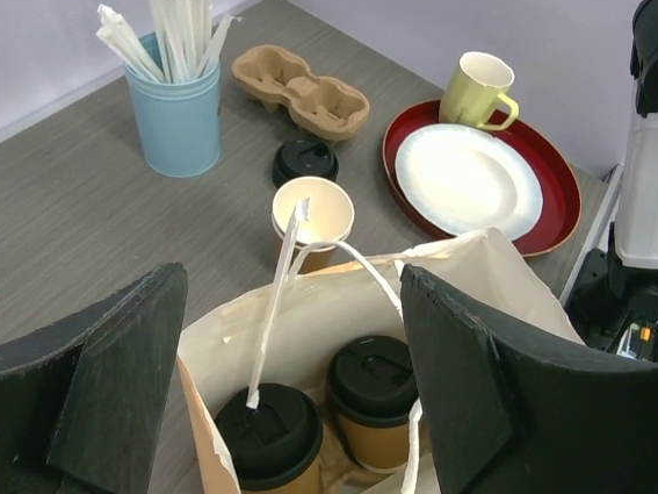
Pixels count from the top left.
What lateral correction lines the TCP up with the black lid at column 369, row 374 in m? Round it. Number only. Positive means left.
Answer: -0.06
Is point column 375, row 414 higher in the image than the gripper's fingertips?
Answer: no
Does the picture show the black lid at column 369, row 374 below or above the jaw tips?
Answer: below
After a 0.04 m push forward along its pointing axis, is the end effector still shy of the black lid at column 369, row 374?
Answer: yes
